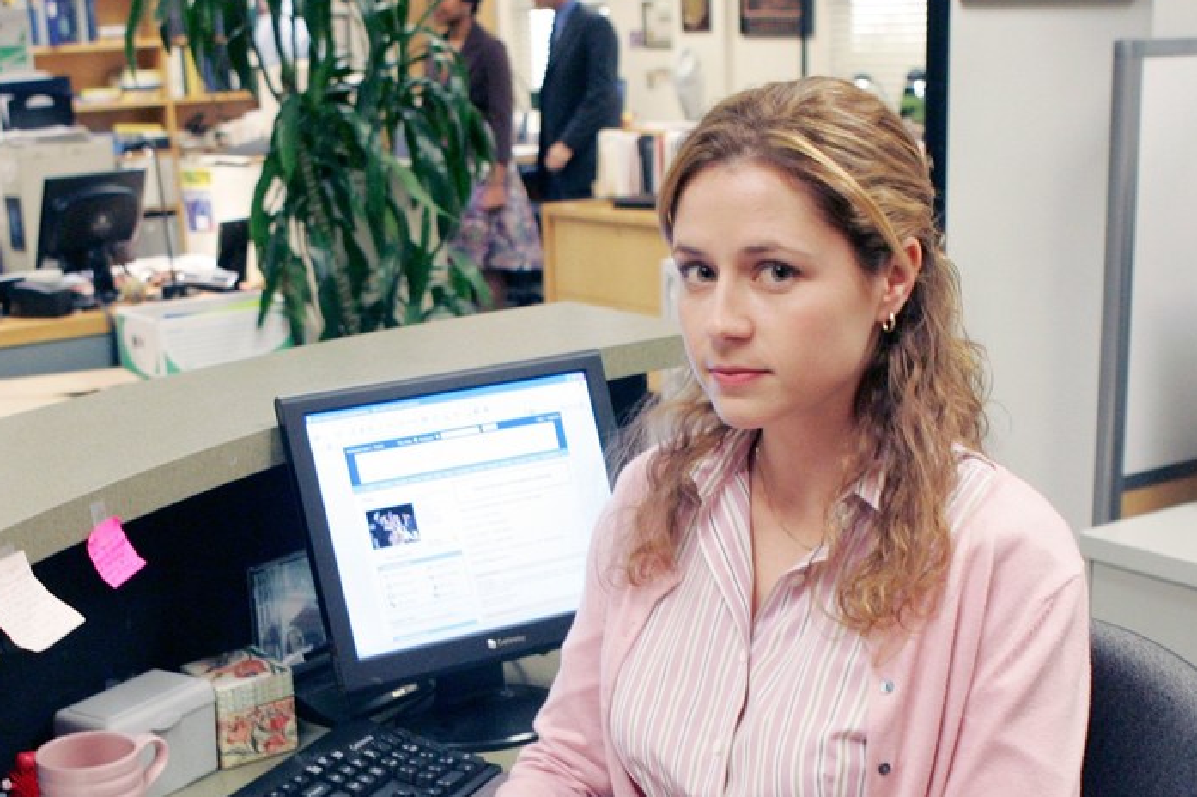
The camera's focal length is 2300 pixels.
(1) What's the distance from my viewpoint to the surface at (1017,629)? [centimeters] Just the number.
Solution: 176
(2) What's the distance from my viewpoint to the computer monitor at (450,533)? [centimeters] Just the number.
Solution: 225
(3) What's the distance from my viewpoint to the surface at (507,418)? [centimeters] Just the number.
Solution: 228
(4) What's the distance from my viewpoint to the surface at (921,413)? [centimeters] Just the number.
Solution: 185
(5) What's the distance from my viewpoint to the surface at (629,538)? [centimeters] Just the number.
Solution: 200
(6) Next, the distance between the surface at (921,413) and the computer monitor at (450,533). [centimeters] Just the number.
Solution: 56
